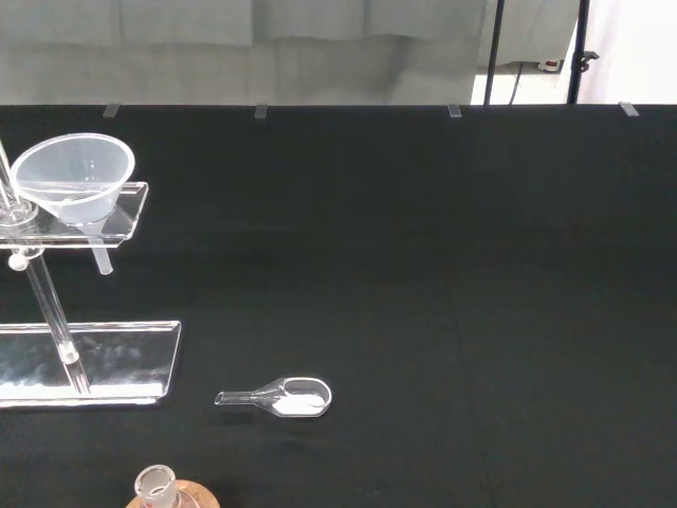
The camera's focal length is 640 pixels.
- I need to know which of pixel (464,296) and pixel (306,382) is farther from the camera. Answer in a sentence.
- The more distant is pixel (464,296).
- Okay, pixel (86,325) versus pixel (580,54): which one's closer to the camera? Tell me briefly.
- Going with pixel (86,325).
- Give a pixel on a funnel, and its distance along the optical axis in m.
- (75,176), 0.53 m
